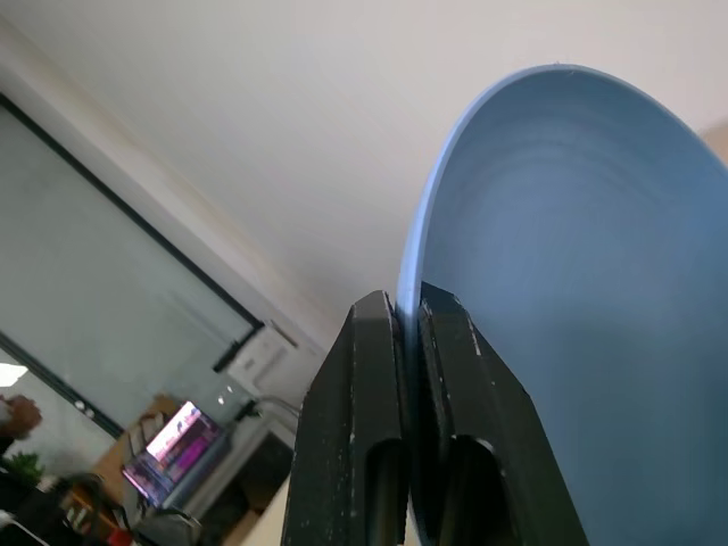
How far does the camera sit from the blue plate located at <568, 284> in metres? Number only. Answer: 0.150
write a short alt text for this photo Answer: a black gripper holds a blue plate by its rim in a room with pale walls.
what's the gap in depth from point <600, 271> to point <396, 123>
Measure in metres. Number only. Answer: 0.647
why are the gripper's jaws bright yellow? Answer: they aren't yellow, the jaws are black.
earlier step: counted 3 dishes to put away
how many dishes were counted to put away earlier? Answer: 3 dishes were counted to put away.
Next, the distance between point <396, 123> and the blue plate located at <568, 284>. Measure in metres. Number only. Answer: 0.709
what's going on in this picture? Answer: a gripper has a blue dish pinched between its dark jaws, with a lit screen and some clutter blurred in the background.
